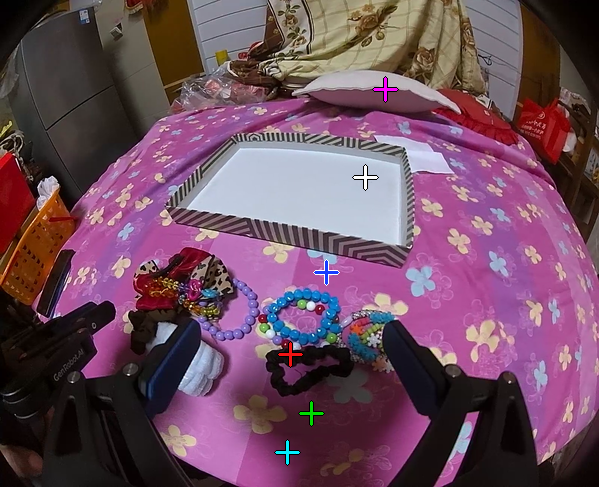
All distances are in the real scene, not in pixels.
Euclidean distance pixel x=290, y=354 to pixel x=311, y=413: 57 millimeters
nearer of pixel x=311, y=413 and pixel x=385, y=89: pixel x=311, y=413
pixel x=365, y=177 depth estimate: 333 millimeters
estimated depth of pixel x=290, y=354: 186 millimeters
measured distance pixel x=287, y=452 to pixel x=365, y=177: 368 millimeters
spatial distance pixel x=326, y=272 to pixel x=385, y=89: 477 millimeters
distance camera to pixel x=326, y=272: 245 millimeters
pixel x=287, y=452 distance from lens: 141 millimeters
